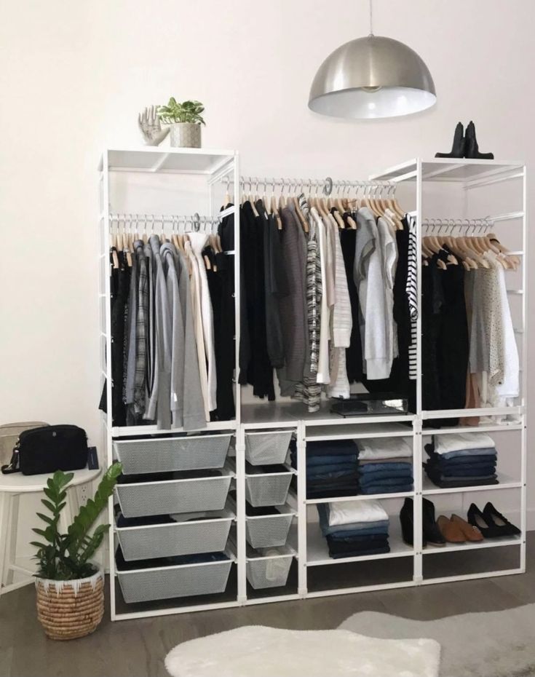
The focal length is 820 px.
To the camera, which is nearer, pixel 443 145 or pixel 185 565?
pixel 185 565

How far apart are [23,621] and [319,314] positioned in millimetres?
1874

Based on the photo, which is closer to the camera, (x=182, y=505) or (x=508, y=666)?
(x=508, y=666)

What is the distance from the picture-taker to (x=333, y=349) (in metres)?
3.87

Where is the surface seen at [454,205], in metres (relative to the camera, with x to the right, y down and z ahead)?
(1.05, -0.75, 4.61)

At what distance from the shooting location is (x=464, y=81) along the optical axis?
4625mm

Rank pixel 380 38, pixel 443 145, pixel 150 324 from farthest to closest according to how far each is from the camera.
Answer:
pixel 443 145 → pixel 150 324 → pixel 380 38

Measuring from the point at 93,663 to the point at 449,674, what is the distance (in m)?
1.35

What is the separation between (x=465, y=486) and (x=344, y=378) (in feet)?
2.73

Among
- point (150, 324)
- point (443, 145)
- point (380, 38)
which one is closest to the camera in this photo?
point (380, 38)

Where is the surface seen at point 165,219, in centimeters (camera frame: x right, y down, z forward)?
(-51, -59, 407)

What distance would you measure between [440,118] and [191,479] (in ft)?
8.08

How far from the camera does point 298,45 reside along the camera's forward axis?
14.3ft

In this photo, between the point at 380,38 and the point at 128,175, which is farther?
the point at 128,175

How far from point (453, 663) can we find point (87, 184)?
8.97ft

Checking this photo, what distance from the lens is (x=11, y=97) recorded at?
3.97 meters

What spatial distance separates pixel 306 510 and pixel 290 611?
0.51 m

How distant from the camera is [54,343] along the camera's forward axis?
409cm

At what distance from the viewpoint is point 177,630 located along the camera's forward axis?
3451 mm

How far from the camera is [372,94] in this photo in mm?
3266

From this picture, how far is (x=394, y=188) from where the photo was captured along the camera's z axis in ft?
14.1

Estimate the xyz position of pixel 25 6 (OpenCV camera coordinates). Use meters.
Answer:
(-1.17, -1.61, 3.97)

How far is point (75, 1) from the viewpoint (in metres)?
4.03
